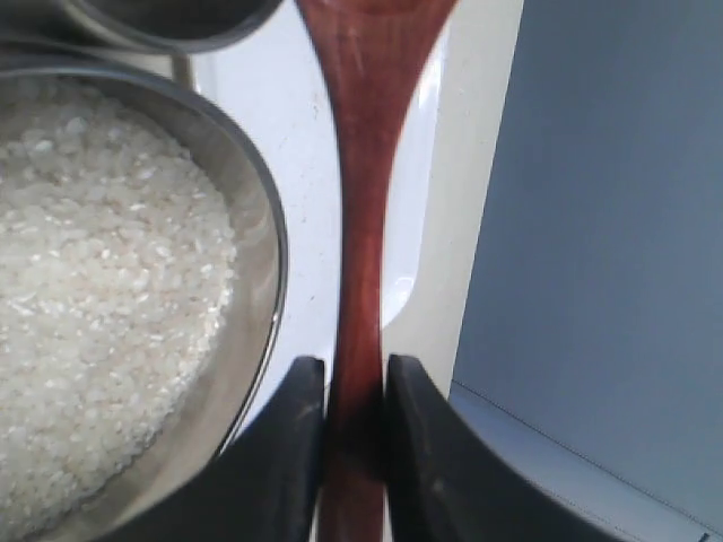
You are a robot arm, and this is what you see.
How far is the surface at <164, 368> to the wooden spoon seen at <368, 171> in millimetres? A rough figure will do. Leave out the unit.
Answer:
105
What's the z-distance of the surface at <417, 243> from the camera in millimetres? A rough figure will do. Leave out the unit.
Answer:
408
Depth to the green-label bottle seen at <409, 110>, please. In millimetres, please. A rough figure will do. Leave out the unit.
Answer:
not in frame
